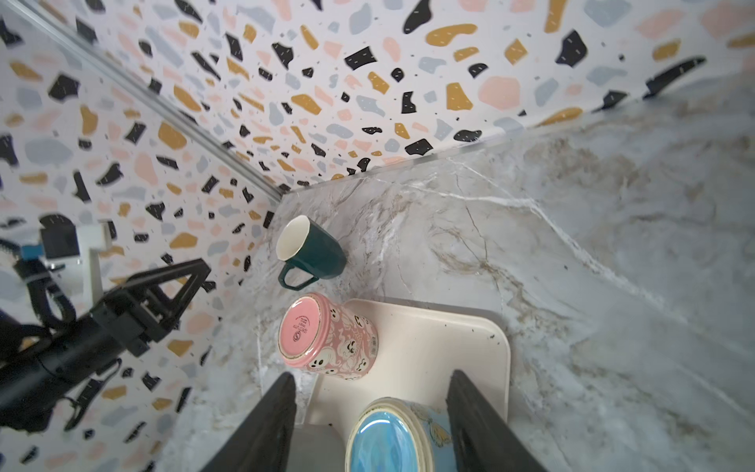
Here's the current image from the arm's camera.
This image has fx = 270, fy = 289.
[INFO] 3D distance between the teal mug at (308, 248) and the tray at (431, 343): 0.23 meters
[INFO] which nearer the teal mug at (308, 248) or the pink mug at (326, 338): The pink mug
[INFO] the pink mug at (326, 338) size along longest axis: 0.14 meters
